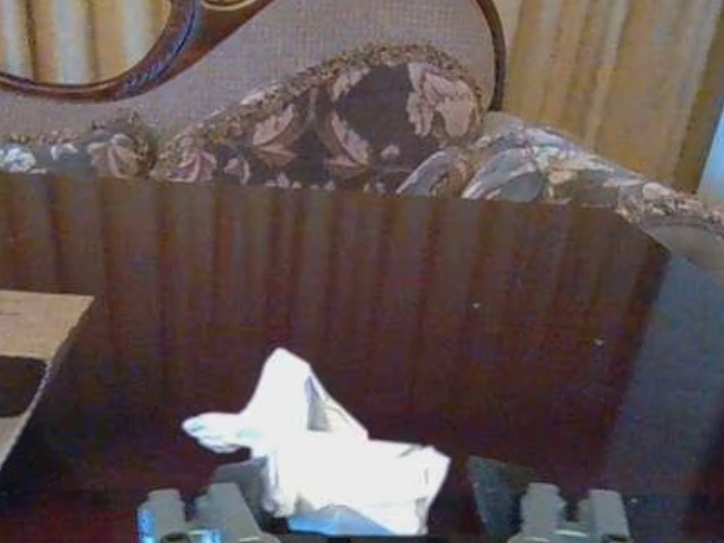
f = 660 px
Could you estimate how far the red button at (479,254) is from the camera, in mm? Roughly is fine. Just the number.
not in the image

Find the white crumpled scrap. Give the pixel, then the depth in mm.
(314,462), 208 millimeters

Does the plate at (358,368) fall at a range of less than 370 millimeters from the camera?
no plate in this image

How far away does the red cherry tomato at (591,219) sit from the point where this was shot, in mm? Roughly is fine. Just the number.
not found

